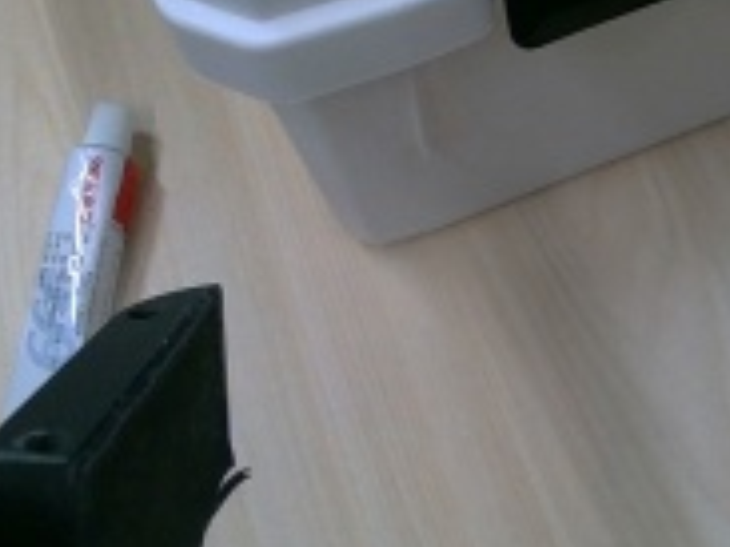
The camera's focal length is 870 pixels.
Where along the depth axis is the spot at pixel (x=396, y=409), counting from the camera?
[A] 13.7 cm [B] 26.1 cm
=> [B]
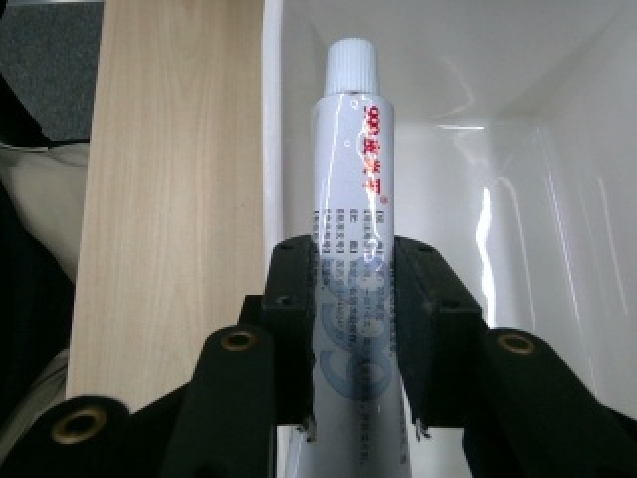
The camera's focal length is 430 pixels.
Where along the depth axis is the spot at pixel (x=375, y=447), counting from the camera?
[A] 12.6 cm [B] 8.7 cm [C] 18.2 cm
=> [B]
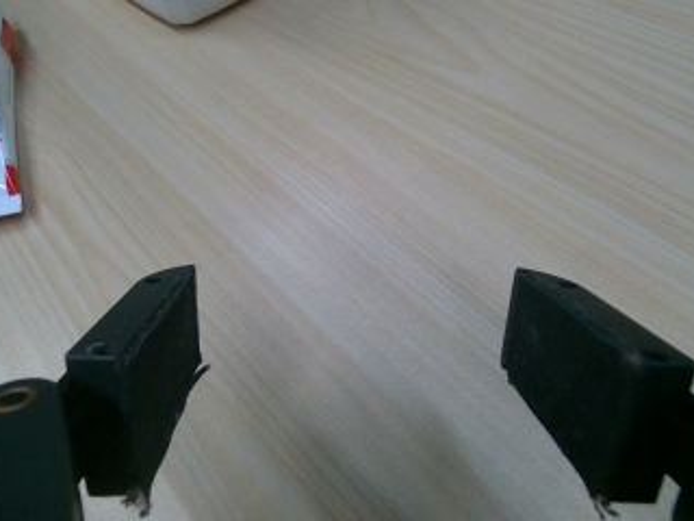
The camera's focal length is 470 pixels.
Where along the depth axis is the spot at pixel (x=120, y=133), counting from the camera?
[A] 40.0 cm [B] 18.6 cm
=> [B]
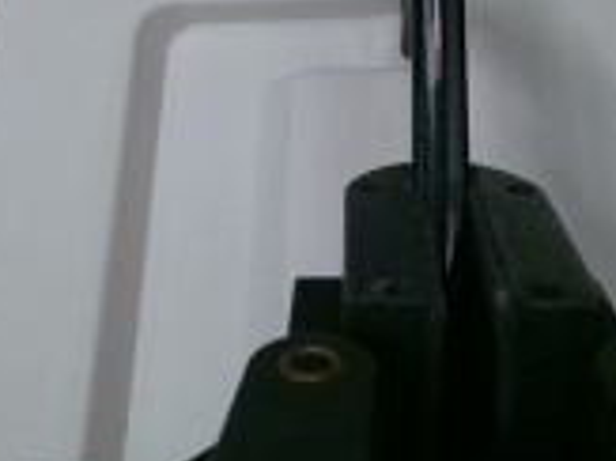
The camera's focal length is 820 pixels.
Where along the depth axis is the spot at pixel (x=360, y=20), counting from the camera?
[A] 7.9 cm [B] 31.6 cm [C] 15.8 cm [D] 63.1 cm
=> [C]
